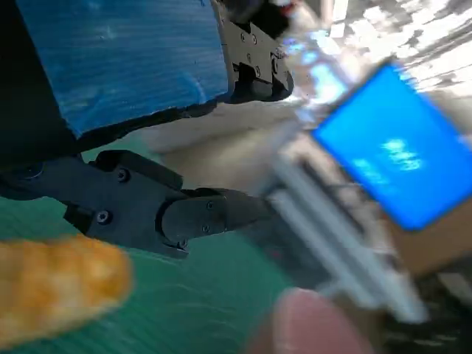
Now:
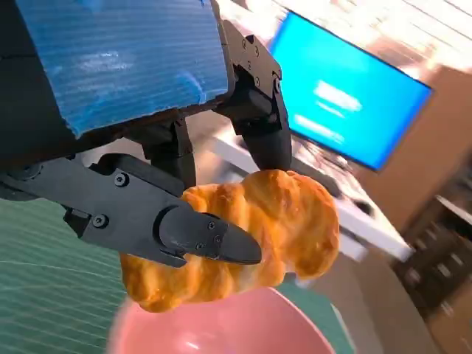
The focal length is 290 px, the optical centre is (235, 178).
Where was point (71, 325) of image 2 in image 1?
[183, 306]
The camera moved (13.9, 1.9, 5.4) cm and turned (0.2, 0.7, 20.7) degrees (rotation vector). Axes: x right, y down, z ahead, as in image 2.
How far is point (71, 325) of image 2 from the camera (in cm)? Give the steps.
Match in image 1: (183, 306)
Lens distortion: small
Without the rotation = (183, 306) rotated by (-0.2, -0.7, -20.7) degrees = (228, 318)
Disparity in x = 228 - 71 = 157 px
Pixels from centre = 228 - 235 = -7 px
Depth = (focal length * move right - pixels from centre * move ahead) / disparity = (290 * 13.9 - (-7) * 5.4) / 157 = (4031 - (-37.8)) / 157 = 4068.8 / 157 = 25.9 cm
